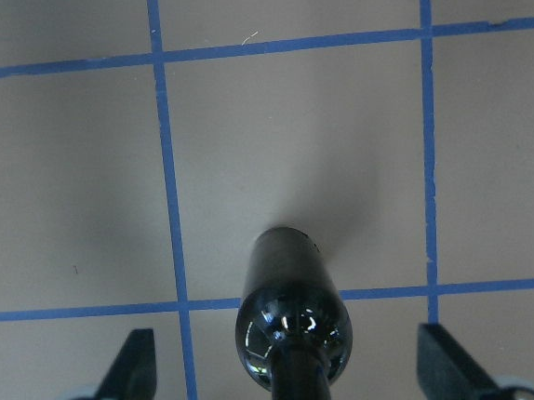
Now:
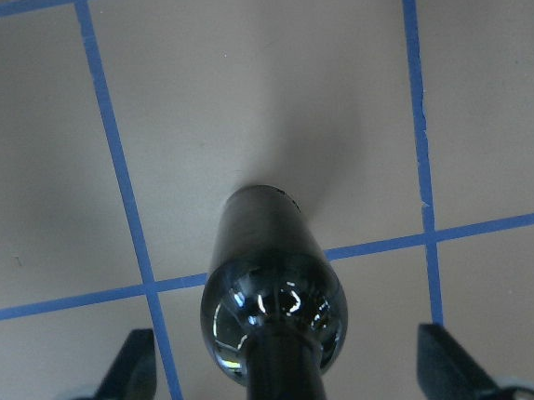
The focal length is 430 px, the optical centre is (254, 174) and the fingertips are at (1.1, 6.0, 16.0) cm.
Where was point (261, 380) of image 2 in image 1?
[283, 383]
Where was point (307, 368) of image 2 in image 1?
[318, 378]
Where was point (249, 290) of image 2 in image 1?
[277, 312]
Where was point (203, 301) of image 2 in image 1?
[238, 318]
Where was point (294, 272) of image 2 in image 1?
[313, 302]
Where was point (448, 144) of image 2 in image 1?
[454, 211]
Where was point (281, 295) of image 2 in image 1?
[301, 318]
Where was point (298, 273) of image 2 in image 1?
[316, 304]
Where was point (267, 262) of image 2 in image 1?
[292, 292]
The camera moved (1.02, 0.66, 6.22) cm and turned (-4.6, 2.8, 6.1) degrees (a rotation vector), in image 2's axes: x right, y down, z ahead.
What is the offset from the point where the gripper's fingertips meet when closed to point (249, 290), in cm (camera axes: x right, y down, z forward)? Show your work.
Match in image 1: (277, 312)
Lens distortion: small
Corrected for the turn = (277, 312) rotated by (4.6, -2.8, -6.1) degrees = (268, 273)
Shift in x = 268 − 249 = 19 px
Pixels from centre = 268 − 254 = 14 px
Depth = (focal length × move right − pixels from centre × move ahead) / shift = (430 × 1.02 − 14 × 6.22) / 19 = (438.6 − 87.08) / 19 = 351.52 / 19 = 18.5 cm
Right of the camera = (x − centre x) × depth / focal length = (249 − 254) × 18.5 / 430 = -0.2 cm
Down from the camera = (y − centre y) × depth / focal length = (290 − 174) × 18.5 / 430 = 5.0 cm
Offset = (right, down, depth) − fingertips = (-0.2, 5.0, 18.5) − (1.1, 6.0, 16.0) = (-1.3, -1.0, 2.5) cm
Is that point where the fingertips would close? no
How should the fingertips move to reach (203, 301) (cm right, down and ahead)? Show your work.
Match in image 1: (238, 318)
Lens distortion: small
Corrected for the turn = (238, 318) rotated by (4.6, -2.8, -6.1) degrees = (231, 283)
Shift in x = 231 − 203 = 28 px
Pixels from centre = 231 − 254 = -23 px
Depth = (focal length × move right − pixels from centre × move ahead) / shift = (430 × 1.02 − (-23) × 6.22) / 28 = (438.6 − (-143.06)) / 28 = 581.66 / 28 = 20.8 cm
Right of the camera = (x − centre x) × depth / focal length = (203 − 254) × 20.8 / 430 = -2.5 cm
Down from the camera = (y − centre y) × depth / focal length = (301 − 174) × 20.8 / 430 = 6.1 cm
Offset = (right, down, depth) − fingertips = (-2.5, 6.1, 20.8) − (1.1, 6.0, 16.0) = (-3.6, 0.1, 4.8) cm
Is that point where the fingertips would close? no
